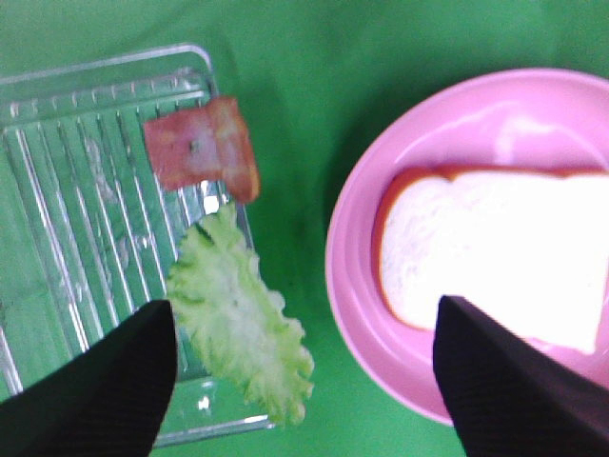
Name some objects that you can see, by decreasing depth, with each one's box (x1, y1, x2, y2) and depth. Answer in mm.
- reddish-brown meat slice: [144, 96, 260, 203], 263 mm
- pink plate: [325, 69, 609, 425], 259 mm
- green lettuce leaf: [167, 204, 314, 425], 258 mm
- white bread slice: [378, 170, 609, 353], 255 mm

